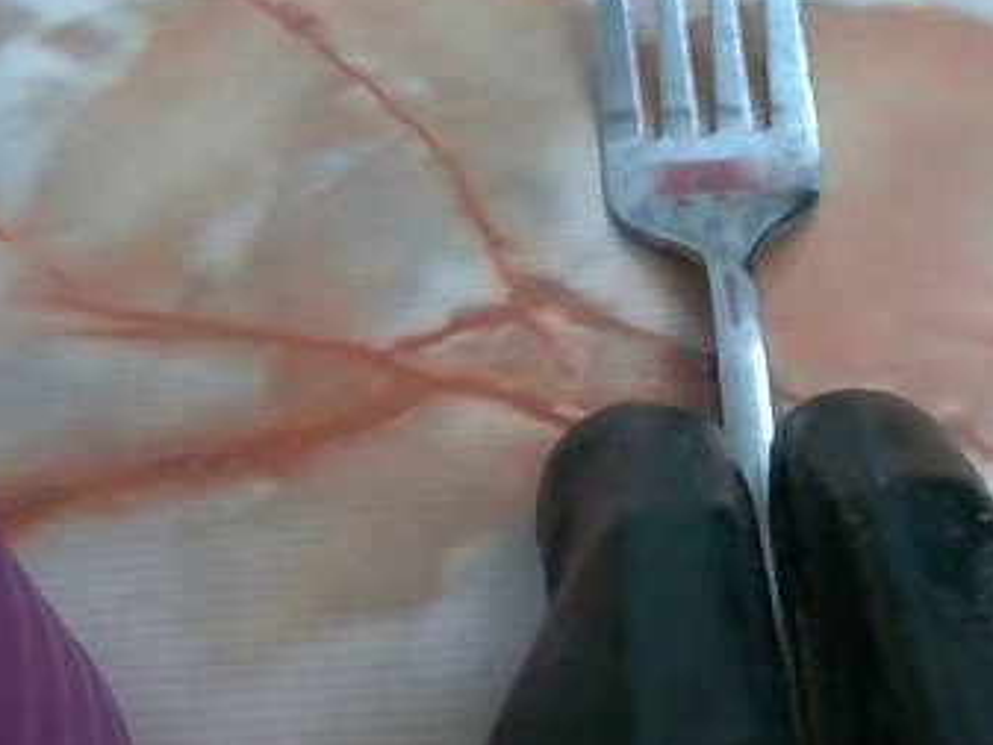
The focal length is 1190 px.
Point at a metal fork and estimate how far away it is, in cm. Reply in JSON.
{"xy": [705, 192], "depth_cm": 12.6}
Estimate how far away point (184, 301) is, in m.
0.130
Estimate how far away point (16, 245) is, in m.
0.135
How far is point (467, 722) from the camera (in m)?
0.103
